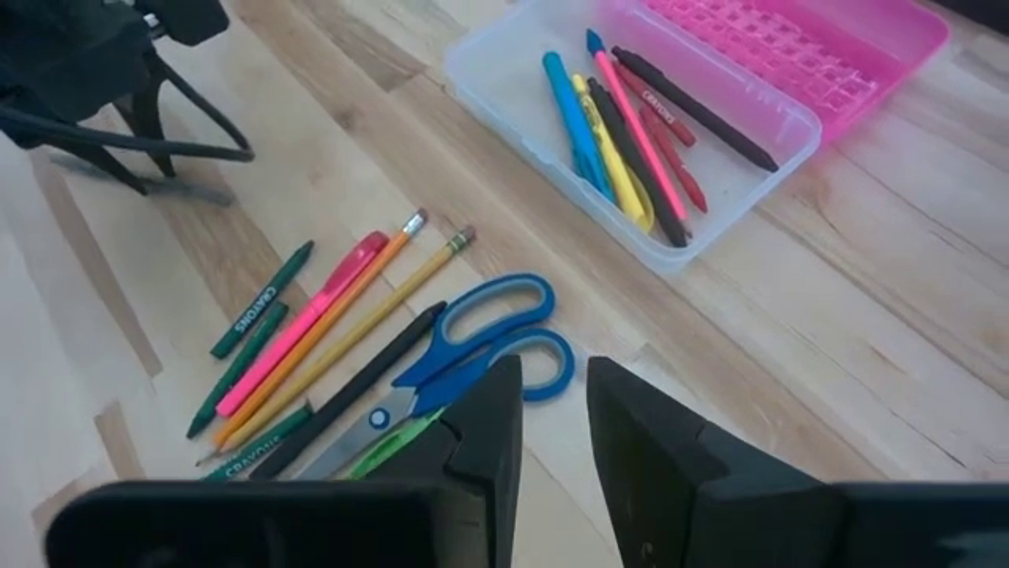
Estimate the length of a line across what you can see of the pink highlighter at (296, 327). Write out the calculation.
Real size ≈ 13.6 cm
Endpoints: (218, 414), (381, 233)
Size in the image = √((381 - 218)² + (414 - 233)²) = 244 px
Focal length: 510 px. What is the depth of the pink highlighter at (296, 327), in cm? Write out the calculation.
Depth = focal length · real size / size in the image = 510 · 13.6 / 244 = 28.4 cm
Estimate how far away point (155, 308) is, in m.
0.32
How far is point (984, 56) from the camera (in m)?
0.36
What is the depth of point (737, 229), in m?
0.31
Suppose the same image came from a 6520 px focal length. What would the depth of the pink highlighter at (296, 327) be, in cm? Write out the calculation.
Depth = focal length · real size / size in the image = 6520 · 13.6 / 244 = 363.4 cm
